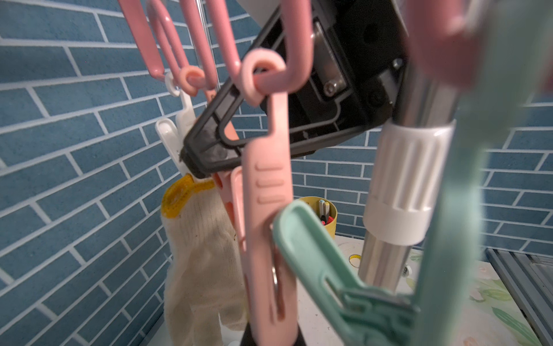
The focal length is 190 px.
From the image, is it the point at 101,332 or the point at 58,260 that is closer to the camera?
the point at 58,260

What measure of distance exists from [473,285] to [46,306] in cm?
79.7

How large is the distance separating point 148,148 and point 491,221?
2.645 ft

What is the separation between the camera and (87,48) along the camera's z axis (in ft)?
0.977

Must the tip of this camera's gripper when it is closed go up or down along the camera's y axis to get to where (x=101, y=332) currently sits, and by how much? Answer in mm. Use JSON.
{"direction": "down", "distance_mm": 198}

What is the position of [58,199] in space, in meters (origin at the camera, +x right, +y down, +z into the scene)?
(-0.308, 0.018, 0.281)

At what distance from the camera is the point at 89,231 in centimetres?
32.0

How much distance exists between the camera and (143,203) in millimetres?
404

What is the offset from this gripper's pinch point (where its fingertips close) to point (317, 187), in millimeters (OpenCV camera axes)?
(143, -42, 488)

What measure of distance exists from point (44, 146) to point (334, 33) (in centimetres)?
38.1

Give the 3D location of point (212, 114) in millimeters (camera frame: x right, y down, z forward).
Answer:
(-23, -26, 76)

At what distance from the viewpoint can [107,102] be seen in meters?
0.330

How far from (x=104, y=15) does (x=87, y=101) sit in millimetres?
137

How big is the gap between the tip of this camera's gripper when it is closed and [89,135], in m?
0.382

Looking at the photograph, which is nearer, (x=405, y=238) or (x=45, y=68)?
(x=405, y=238)

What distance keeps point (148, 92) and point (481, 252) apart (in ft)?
2.847

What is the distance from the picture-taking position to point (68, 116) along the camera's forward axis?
0.285 meters

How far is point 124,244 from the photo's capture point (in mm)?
376

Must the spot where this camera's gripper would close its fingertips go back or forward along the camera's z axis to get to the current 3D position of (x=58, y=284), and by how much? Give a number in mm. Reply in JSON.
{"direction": "forward", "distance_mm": 191}

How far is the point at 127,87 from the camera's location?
35.5 centimetres

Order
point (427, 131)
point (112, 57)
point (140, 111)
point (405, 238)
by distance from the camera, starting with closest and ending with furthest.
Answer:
point (427, 131) → point (405, 238) → point (112, 57) → point (140, 111)

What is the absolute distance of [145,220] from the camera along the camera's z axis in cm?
41.5

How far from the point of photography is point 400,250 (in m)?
0.097

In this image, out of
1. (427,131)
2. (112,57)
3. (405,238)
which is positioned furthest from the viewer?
(112,57)

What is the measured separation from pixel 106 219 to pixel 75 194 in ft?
0.202

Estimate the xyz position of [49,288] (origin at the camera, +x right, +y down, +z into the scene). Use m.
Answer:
(-0.317, 0.137, 0.277)
